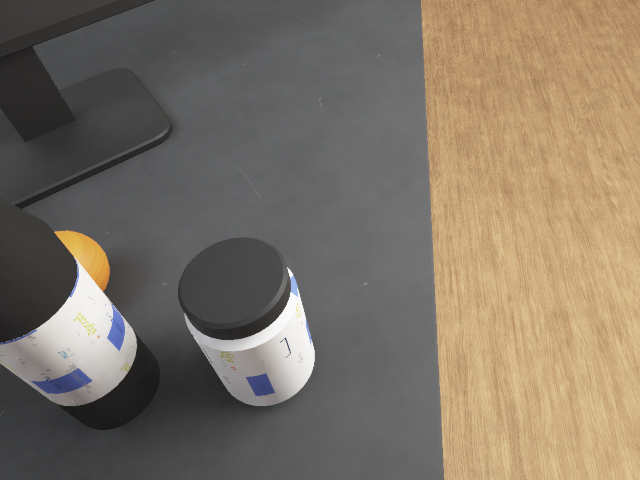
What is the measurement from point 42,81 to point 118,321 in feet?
1.073

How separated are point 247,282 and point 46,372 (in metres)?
0.113

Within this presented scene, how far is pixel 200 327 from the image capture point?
247 mm

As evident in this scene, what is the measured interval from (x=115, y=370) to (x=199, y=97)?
353mm

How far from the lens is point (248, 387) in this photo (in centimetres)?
28.7

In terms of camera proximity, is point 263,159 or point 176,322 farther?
point 263,159

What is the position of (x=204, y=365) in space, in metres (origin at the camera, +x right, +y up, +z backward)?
(-0.079, -0.085, -0.338)

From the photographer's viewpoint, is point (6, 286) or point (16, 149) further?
point (16, 149)

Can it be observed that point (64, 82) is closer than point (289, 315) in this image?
No

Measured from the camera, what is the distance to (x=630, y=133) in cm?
154.6

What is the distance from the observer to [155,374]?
32.9cm

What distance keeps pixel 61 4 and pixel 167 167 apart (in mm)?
171

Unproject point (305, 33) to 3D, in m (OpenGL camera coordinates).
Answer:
(-0.018, 0.256, -0.614)

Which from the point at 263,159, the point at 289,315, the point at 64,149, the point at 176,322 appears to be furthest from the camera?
the point at 64,149

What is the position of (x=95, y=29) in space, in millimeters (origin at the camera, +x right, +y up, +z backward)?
(-313, 293, -690)

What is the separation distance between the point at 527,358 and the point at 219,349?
1033mm

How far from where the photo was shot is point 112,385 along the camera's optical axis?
0.288 m

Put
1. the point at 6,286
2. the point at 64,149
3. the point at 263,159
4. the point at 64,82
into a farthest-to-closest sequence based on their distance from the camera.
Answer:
the point at 64,82 > the point at 64,149 > the point at 263,159 > the point at 6,286

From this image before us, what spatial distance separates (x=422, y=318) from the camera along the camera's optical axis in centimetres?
34.1

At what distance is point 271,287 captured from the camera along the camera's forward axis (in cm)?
25.0

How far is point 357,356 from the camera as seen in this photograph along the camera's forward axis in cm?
32.9

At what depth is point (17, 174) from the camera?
483 millimetres
